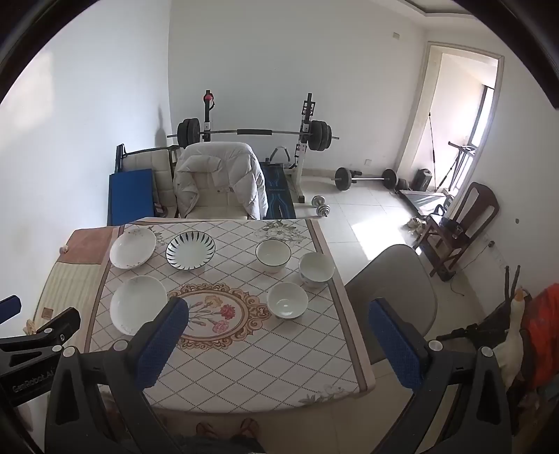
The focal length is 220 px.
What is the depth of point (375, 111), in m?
2.14
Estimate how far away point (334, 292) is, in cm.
67.3
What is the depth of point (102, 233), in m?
0.74
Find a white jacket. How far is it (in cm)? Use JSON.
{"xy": [231, 163], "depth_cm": 123.1}
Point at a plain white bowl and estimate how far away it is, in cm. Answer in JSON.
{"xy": [288, 300], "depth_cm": 63.5}
